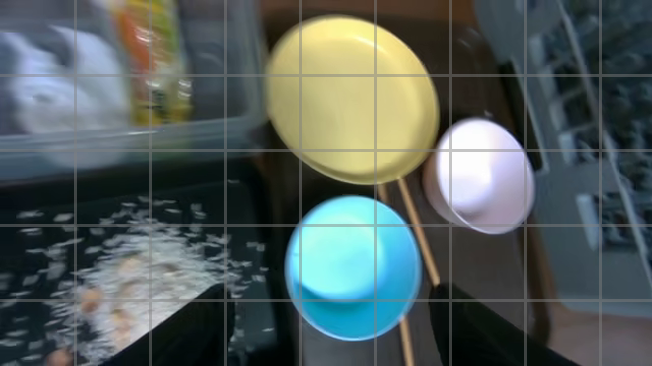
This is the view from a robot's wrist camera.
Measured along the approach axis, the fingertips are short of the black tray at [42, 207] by 15 cm.
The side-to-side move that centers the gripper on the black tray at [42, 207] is 23 cm to the left.
